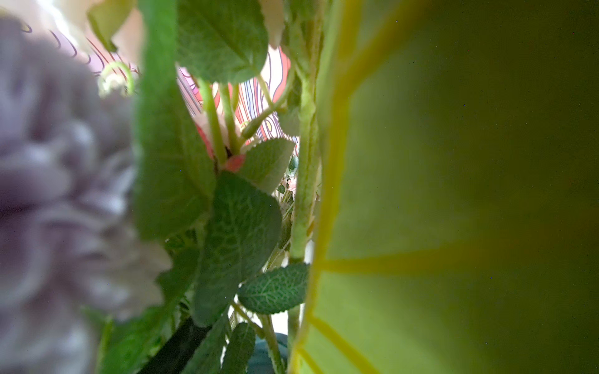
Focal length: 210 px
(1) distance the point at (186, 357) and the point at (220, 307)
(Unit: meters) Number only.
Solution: 0.017
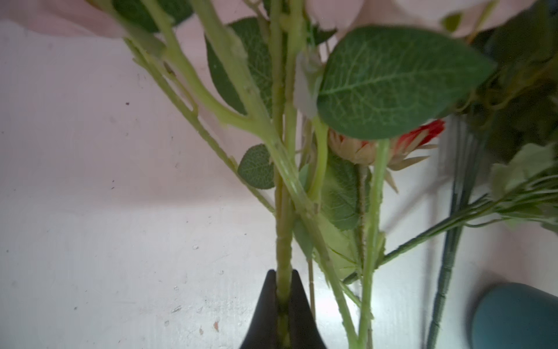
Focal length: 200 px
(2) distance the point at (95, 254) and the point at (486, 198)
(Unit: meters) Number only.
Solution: 0.318
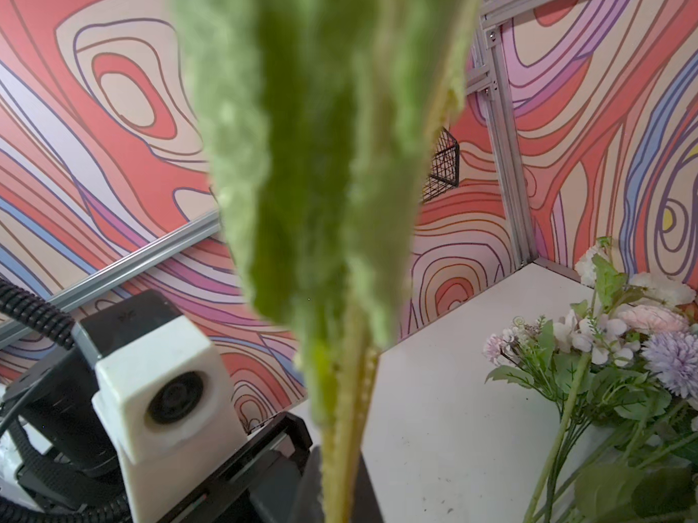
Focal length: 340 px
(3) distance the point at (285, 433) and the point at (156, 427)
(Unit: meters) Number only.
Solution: 0.078
